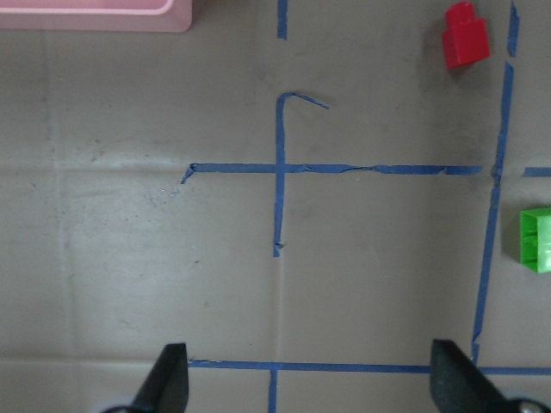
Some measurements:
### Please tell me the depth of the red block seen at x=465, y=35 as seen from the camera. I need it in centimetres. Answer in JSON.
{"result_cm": 38.1}

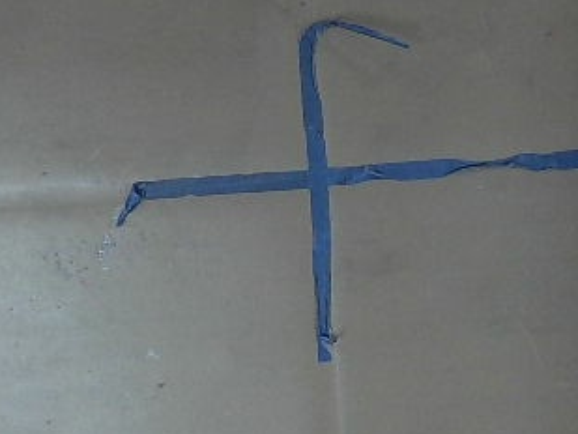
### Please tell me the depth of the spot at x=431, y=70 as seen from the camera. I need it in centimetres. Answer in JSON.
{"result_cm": 46.0}

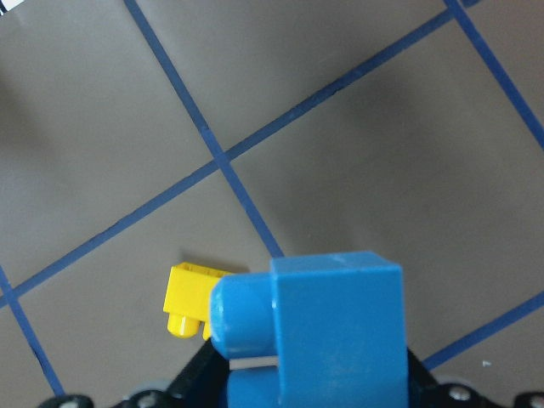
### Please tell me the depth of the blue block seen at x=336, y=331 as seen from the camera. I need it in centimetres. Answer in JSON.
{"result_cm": 11.2}

